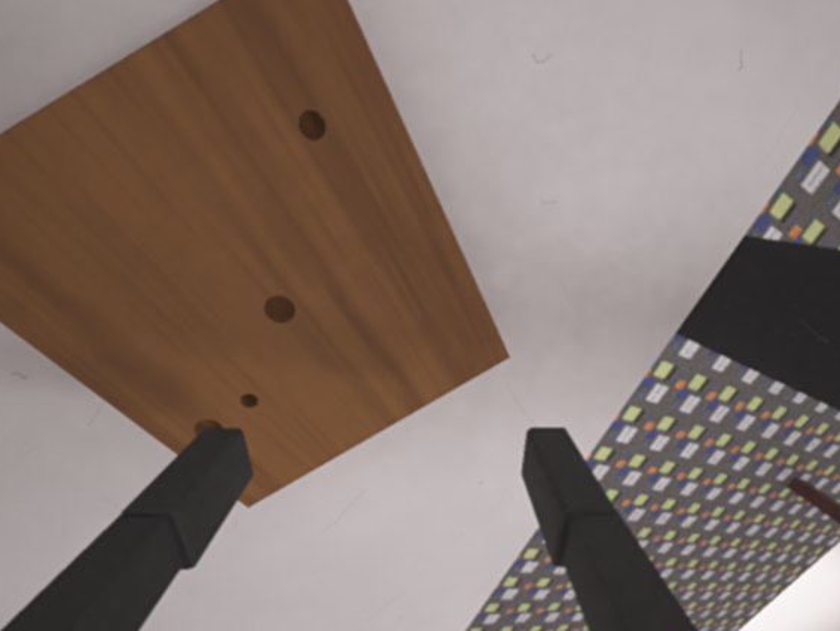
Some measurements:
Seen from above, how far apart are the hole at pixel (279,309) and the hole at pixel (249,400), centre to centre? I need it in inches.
~1.3 in
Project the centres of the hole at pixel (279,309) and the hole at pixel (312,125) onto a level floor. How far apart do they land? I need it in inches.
~1.9 in
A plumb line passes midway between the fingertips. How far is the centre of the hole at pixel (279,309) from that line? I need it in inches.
~1.5 in
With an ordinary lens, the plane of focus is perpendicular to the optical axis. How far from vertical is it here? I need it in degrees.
~66°
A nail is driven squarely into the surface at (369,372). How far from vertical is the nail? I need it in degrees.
~0°
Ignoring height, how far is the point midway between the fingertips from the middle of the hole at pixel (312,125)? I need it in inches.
~2.9 in
